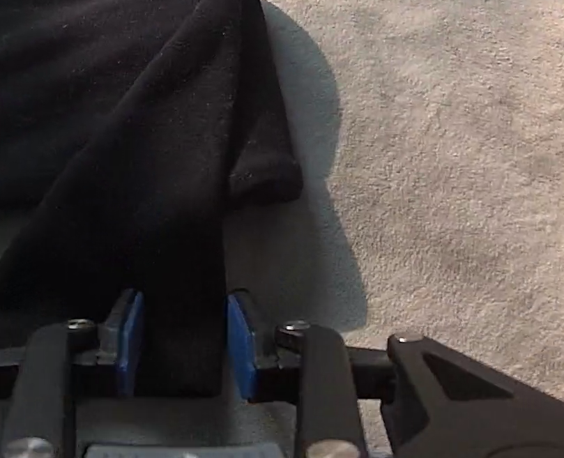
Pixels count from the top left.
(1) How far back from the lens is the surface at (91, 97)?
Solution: 19.2 centimetres.
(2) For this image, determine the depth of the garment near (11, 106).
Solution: 19.4 centimetres.
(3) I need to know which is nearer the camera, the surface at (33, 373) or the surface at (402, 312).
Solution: The surface at (33, 373).
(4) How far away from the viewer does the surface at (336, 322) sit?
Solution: 16.2 centimetres.
